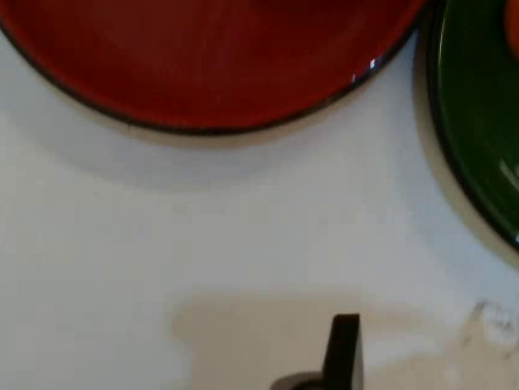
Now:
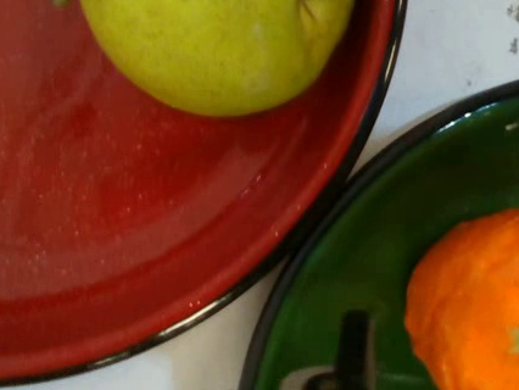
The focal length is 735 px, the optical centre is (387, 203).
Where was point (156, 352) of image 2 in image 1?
[363, 100]
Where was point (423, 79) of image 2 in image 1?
out of view
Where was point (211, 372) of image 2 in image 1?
[399, 103]
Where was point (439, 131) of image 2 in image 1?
out of view
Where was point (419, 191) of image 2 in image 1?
out of view
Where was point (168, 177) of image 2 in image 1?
out of view
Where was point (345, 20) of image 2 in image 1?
out of view
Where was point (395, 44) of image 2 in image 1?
out of view
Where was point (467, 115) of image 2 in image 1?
out of view
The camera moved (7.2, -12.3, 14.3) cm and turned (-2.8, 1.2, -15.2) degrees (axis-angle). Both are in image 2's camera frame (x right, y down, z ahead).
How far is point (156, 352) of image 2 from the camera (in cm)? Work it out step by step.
Same point in image 1: (363, 100)
Lens distortion: small
Corrected for the turn = (363, 100) rotated by (2.8, -1.2, 15.2) degrees = (380, 59)
Parallax in y = 59 - 352 = -293 px
Pixels from centre = 59 - 203 = -144 px
Depth = (focal length × move down - pixels from centre × move ahead) / parallax = (735 × (-12.3) - (-144) × 14.3) / (-293) = (-9040.5 - (-2059.2)) / (-293) = -6981.3 / (-293) = 23.8 cm
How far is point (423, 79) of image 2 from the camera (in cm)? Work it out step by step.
Same point in image 1: out of view, so can't triangulate
Depth by eye ≈ 24.2 cm
